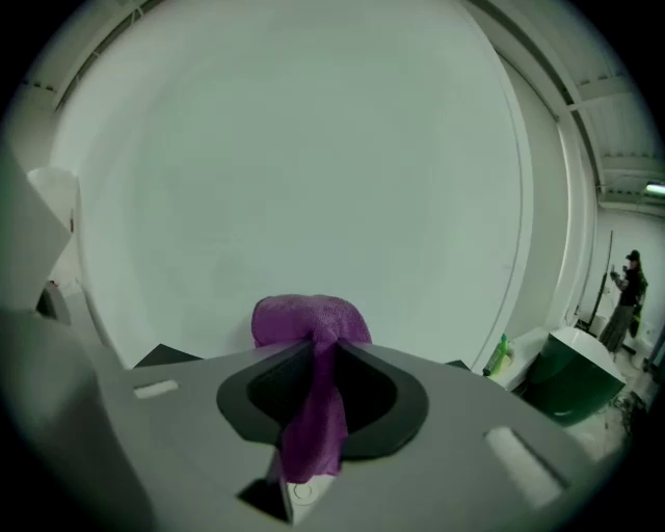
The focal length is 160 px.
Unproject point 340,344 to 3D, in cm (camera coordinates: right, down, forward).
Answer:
(0.5, 5.4, 9.8)

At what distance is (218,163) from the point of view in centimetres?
20.3

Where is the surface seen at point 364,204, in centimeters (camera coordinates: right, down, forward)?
(5.0, -9.4, 23.7)

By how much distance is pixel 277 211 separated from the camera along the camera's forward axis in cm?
23.0

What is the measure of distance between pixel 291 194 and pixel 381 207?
0.473ft

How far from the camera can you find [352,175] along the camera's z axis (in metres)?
0.226

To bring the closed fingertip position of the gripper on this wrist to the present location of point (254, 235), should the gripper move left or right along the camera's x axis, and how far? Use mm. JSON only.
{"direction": "left", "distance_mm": 119}

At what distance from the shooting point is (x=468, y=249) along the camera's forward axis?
264mm

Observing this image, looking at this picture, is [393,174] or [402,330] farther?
[402,330]

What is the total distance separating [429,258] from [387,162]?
18.4cm

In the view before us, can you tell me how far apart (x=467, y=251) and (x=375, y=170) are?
0.246 meters

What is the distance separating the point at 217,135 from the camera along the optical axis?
0.189m

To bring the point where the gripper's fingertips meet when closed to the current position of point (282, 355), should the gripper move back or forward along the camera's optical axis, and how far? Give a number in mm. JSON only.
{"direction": "back", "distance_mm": 28}

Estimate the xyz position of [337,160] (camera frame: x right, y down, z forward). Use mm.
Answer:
(7, -161, 219)

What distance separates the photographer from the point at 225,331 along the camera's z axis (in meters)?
0.273

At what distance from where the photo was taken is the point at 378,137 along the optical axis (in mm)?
213

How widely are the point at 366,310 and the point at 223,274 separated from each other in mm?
264

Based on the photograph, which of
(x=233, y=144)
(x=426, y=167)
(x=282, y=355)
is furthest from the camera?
(x=426, y=167)

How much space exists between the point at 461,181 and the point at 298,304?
35.6 centimetres

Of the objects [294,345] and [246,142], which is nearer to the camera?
[294,345]

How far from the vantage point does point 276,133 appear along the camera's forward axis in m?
0.201

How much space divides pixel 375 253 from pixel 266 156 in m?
0.236

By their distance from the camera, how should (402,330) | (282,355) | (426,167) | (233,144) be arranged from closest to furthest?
(282,355) < (233,144) < (426,167) < (402,330)

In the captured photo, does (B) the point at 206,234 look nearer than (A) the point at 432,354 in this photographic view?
Yes

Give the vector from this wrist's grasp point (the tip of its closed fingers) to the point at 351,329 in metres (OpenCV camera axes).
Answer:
(0.021, -0.004, 0.005)

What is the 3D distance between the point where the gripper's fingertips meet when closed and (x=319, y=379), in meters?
0.032

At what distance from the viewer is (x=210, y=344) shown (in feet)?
0.910
